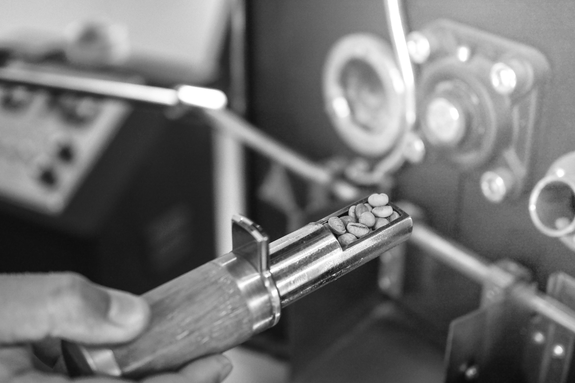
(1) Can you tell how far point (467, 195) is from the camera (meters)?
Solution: About 0.574 meters.
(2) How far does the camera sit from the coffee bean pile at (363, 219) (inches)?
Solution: About 17.6 inches.
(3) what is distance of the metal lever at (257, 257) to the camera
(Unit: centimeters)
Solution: About 43.2 centimeters.
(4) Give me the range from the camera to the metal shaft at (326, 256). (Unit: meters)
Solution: About 0.438 meters.
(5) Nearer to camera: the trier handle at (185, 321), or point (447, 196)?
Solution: The trier handle at (185, 321).
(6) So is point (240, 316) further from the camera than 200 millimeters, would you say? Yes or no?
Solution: Yes.
